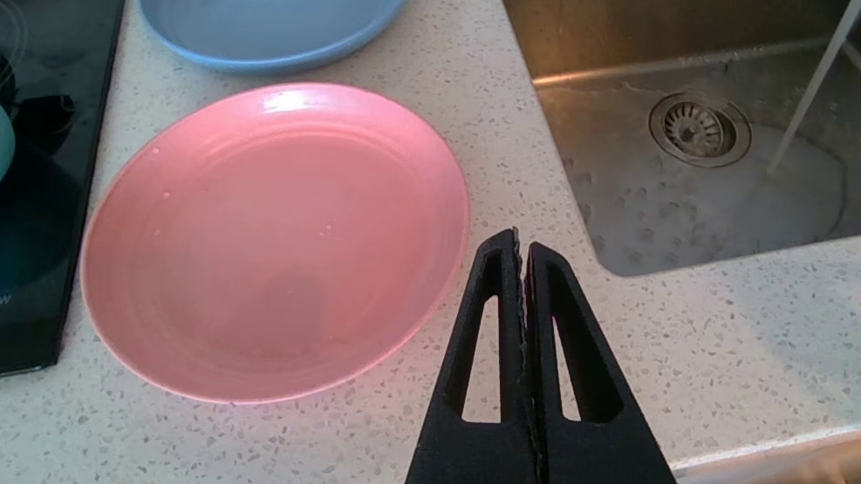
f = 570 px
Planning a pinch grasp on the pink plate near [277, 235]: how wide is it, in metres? 0.198m
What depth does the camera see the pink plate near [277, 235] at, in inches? 12.5in
